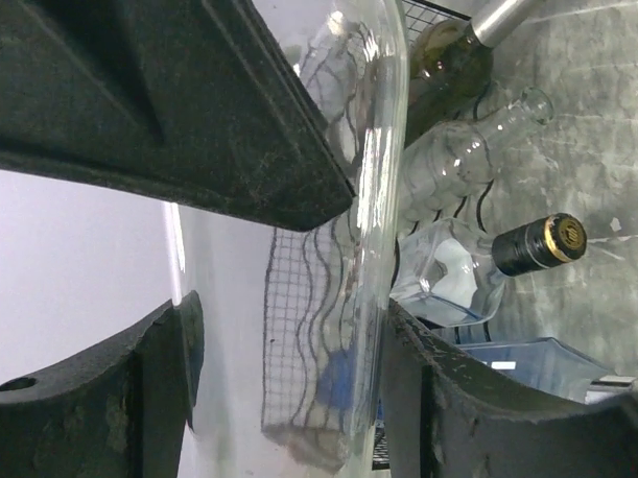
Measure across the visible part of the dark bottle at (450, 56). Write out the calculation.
Physical span ≈ 7.1 cm
Edge pixels: (419, 35), (487, 81)
Apparent span = √((487 − 419)² + (81 − 35)²) = 82 px
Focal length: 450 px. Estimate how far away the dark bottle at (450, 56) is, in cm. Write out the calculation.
Depth = focal length × physical span / apparent span = 450 × 7.1 / 82 = 39.0 cm
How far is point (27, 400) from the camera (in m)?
0.064
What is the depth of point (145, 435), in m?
0.097
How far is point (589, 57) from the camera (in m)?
0.318
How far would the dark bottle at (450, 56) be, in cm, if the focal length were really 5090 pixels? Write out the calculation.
Depth = focal length × physical span / apparent span = 5090 × 7.1 / 82 = 440.7 cm
